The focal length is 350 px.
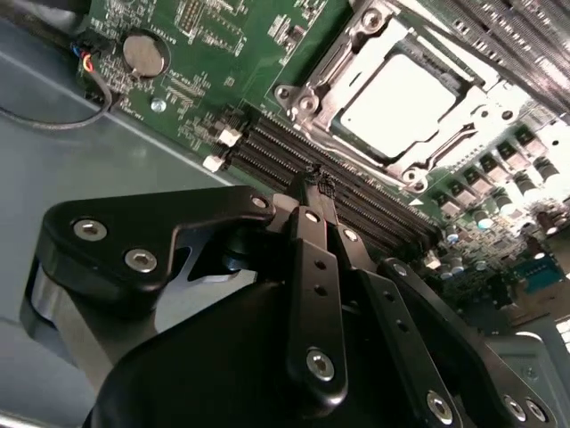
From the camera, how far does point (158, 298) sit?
72 millimetres

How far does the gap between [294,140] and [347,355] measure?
0.135 meters

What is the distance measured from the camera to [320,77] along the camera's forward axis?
0.537ft

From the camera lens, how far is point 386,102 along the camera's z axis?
0.544ft

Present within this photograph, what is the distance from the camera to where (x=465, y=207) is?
210 mm

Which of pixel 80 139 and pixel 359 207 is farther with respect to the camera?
pixel 359 207

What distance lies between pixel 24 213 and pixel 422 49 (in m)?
0.179

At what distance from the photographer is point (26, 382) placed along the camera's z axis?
103 mm

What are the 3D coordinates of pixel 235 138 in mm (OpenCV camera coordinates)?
(-24, -37, 179)

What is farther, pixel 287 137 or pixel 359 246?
pixel 287 137

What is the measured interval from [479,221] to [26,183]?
23.1 cm

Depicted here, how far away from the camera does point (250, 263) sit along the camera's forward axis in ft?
0.366

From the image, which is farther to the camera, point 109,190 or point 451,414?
point 109,190

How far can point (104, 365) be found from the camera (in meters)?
0.063

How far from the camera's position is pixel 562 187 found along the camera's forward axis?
7.57 inches

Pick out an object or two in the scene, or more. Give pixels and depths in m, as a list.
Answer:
- cpu cover [343, 67]: 0.159 m

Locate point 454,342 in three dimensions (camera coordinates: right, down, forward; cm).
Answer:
(4.6, 3.5, 9.4)

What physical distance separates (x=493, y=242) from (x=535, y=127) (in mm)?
82
